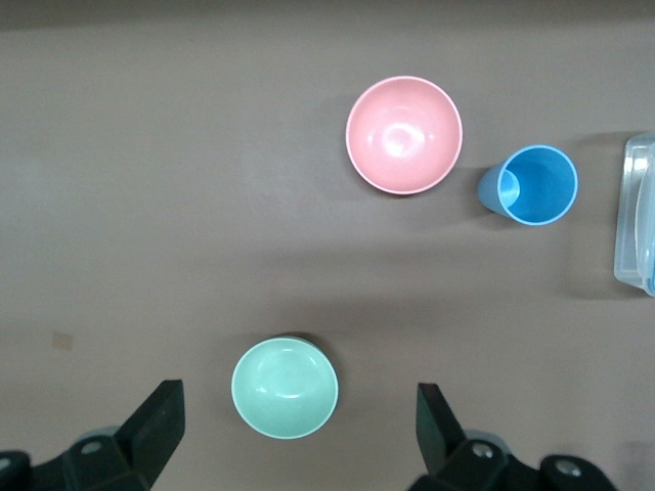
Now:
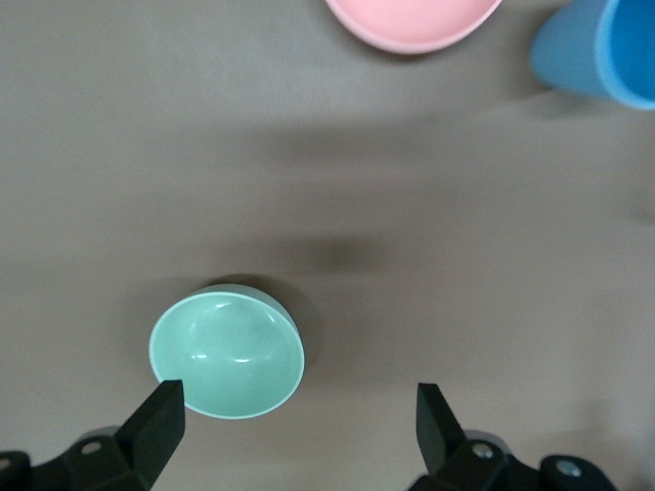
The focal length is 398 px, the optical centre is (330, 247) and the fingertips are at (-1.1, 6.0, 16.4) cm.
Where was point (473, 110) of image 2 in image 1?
[446, 225]
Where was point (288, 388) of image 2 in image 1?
[324, 415]
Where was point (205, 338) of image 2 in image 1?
[267, 375]
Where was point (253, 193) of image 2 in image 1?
[305, 277]
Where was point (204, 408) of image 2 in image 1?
[262, 429]
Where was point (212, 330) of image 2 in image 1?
[272, 370]
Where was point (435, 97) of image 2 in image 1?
[421, 218]
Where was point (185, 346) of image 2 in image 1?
[253, 381]
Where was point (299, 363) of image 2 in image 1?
[333, 396]
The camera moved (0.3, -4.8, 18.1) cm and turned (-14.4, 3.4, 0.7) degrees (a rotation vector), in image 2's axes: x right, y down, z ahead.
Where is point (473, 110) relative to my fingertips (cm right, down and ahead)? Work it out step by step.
Same point in image 1: (446, 225)
Lens distortion: small
Corrected for the turn = (446, 225) rotated by (14.4, -3.4, -0.7) degrees = (425, 121)
Parallax in x = 425 - 473 = -48 px
Pixels from centre = 425 - 330 = 95 px
Depth = (focal length * move right - pixels from centre * move ahead) / parallax = (398 * 0.3 - 95 * 18.1) / (-48) = (119.4 - 1719.5) / (-48) = -1600.1 / (-48) = 33.3 cm
Right of the camera = (x - centre x) * depth / focal length = (473 - 330) * 33.3 / 398 = 12.0 cm
Down from the camera = (y - centre y) * depth / focal length = (110 - 247) * 33.3 / 398 = -11.5 cm
Offset = (right, down, depth) - fingertips = (12.0, -11.5, 33.3) - (-1.1, 6.0, 16.4) = (13.1, -17.5, 16.9) cm
Between the fingers? no
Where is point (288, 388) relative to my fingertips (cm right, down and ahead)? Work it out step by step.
Same point in image 1: (324, 415)
Lens distortion: small
Corrected for the turn = (324, 415) rotated by (14.4, -3.4, -0.7) degrees = (303, 307)
Parallax in y = 307 - 388 = -81 px
Pixels from centre = 307 - 247 = 60 px
Depth = (focal length * move down - pixels from centre * move ahead) / parallax = (398 * (-4.8) - 60 * 18.1) / (-81) = (-1910.4 - 1086) / (-81) = -2996.4 / (-81) = 37.0 cm
Right of the camera = (x - centre x) * depth / focal length = (288 - 330) * 37.0 / 398 = -3.9 cm
Down from the camera = (y - centre y) * depth / focal length = (388 - 247) * 37.0 / 398 = 13.1 cm
Offset = (right, down, depth) - fingertips = (-3.9, 13.1, 37.0) - (-1.1, 6.0, 16.4) = (-2.8, 7.1, 20.6) cm
Between the fingers? no
